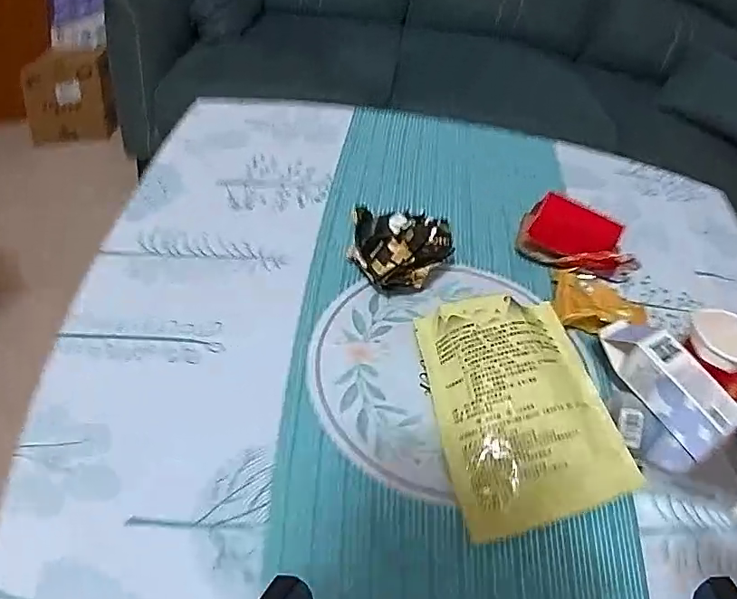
lens-to-orange wrapper at (589, 301) distance (centimetres): 39.4
the dark teal sofa at (445, 16) depth value (centimetres): 158.4
range to the table at (155, 405) (centimetres): 32.9
distance the dark teal sofa at (445, 16) to the yellow printed bag at (526, 414) (centimetres): 160.1
the yellow printed bag at (526, 414) distance from lens (centimetres): 31.0
depth at the white carton at (671, 392) (centimetres): 30.9
larger camera distance pixel (290, 71) or the red packet at (576, 229): pixel (290, 71)
which farther pixel (116, 547) or pixel (493, 251): pixel (493, 251)
